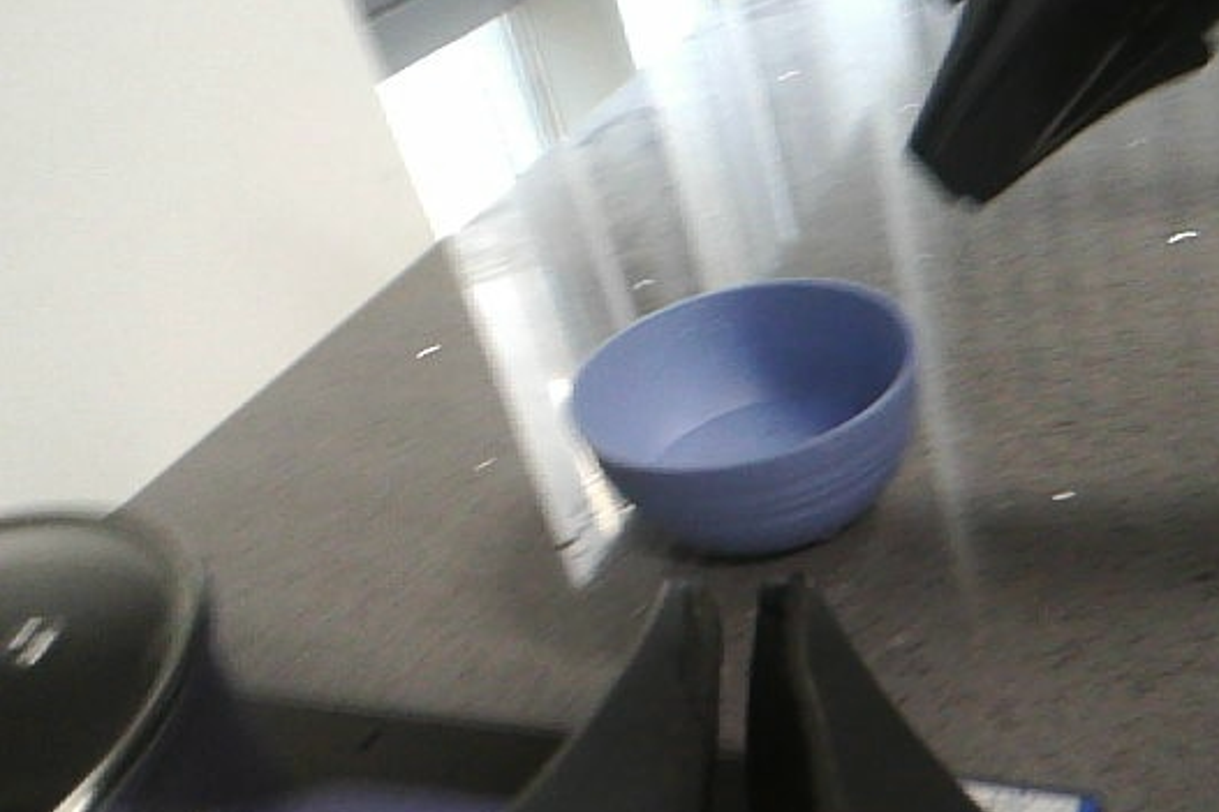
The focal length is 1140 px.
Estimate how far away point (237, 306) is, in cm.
68.2
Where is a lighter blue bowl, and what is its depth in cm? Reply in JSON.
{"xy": [745, 412], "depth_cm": 51.4}
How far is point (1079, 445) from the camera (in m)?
0.48
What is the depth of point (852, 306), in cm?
49.3
